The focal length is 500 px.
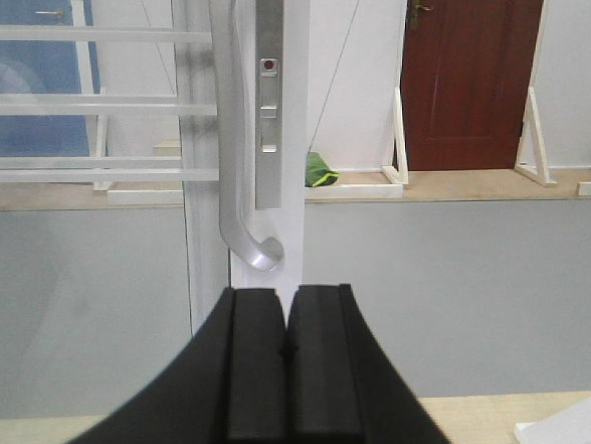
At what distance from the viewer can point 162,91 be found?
46.9 centimetres

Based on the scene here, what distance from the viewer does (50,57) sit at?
46.6 centimetres

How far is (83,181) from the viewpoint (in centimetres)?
51.3

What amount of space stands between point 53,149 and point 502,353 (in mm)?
1514

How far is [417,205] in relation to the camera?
277.1cm

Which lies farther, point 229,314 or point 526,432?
point 526,432

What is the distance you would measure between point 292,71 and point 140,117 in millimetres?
157

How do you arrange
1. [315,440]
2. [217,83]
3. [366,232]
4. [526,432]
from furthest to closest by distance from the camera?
[366,232] > [526,432] > [217,83] > [315,440]

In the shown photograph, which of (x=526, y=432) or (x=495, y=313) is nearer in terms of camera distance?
(x=526, y=432)

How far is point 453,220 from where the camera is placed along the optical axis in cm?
257.7

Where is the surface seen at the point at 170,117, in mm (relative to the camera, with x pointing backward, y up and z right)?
(-477, 102, -122)

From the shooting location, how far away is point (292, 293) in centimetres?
57.0

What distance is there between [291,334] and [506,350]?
1.719 m

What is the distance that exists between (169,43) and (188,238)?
0.195m

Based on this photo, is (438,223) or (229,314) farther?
(438,223)

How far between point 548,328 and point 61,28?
5.789 ft

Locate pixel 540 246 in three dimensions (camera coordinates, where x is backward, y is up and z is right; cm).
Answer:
(-231.9, -10.7, 111.1)

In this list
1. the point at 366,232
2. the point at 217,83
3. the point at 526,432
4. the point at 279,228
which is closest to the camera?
the point at 217,83

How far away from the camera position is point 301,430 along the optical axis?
7.4 cm

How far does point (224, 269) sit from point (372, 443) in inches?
18.72

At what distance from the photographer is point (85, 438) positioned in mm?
69

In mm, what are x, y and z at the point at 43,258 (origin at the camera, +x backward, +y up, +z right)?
(-549, -40, -277)

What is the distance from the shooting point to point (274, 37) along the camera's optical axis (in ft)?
1.485
